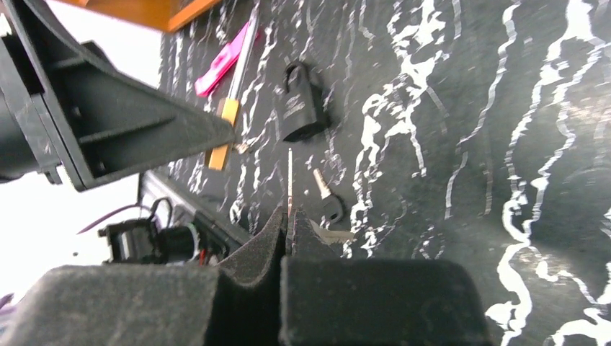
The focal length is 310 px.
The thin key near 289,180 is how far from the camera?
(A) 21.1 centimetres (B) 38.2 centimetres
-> (B) 38.2 centimetres
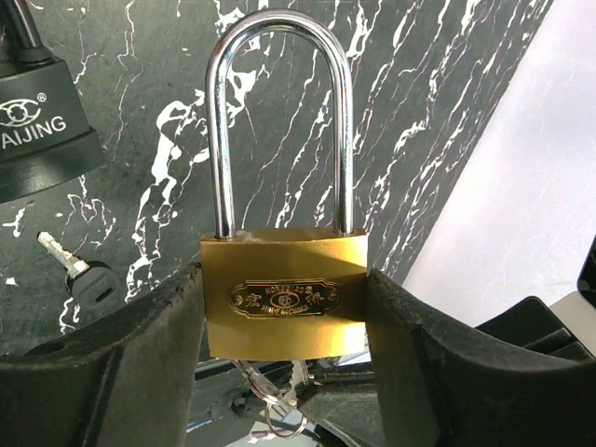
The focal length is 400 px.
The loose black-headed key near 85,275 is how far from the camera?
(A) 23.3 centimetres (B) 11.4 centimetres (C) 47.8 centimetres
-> (A) 23.3 centimetres
